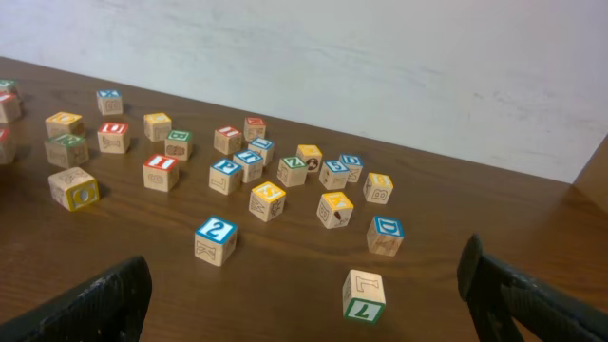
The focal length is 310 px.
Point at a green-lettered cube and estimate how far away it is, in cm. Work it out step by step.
Position in the image: (364, 300)
Edge pixels: (359, 320), (368, 273)
Span in pixels = √((368 - 359)² + (320 - 273)²) = 48 px
Real span ≈ 4.2 cm
Distance = focal length · real span / span in pixels = 310 · 4.2 / 48 = 27.1 cm
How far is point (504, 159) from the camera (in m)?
0.63
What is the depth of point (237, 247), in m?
0.32
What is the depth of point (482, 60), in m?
0.54
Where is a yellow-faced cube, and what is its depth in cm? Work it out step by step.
Position in the image: (267, 199)
Edge pixels: (256, 216), (276, 186)
Span in pixels = √((276 - 256)² + (216 - 186)²) = 36 px
Real span ≈ 4.2 cm
Distance = focal length · real span / span in pixels = 310 · 4.2 / 36 = 36.2 cm
